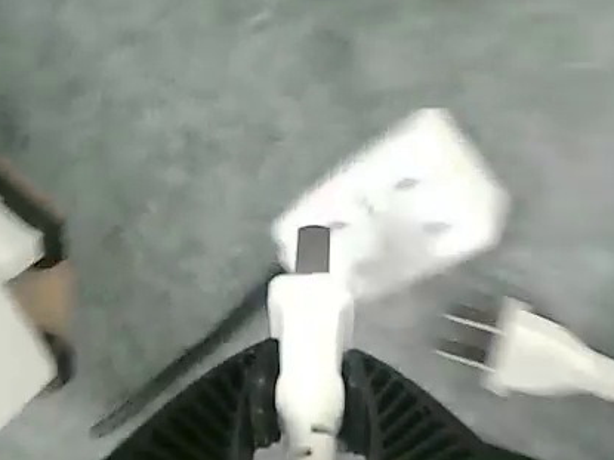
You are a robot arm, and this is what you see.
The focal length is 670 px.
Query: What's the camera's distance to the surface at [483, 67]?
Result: 16 centimetres
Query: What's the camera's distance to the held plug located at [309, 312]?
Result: 13 centimetres
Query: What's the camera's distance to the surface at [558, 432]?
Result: 19 centimetres
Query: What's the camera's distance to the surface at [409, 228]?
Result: 16 centimetres
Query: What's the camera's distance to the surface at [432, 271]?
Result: 18 centimetres
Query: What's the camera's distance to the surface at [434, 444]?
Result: 10 centimetres
